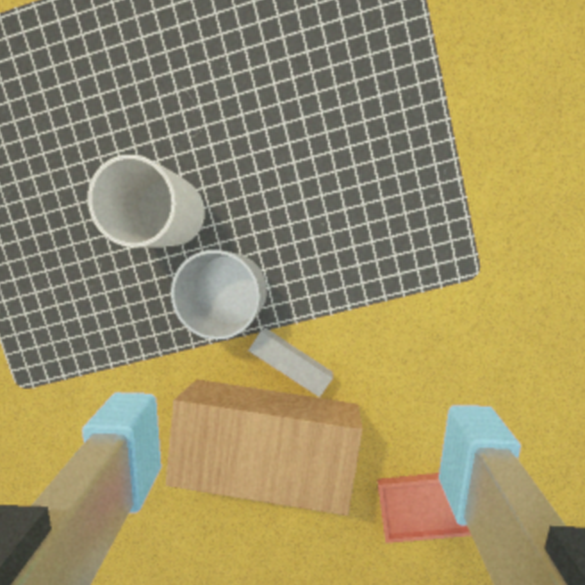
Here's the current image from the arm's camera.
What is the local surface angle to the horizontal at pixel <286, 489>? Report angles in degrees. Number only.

0

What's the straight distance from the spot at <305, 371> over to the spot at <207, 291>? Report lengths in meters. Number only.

0.113

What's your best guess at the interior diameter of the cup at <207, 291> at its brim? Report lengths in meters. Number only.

0.066

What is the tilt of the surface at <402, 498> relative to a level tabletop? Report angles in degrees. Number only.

0

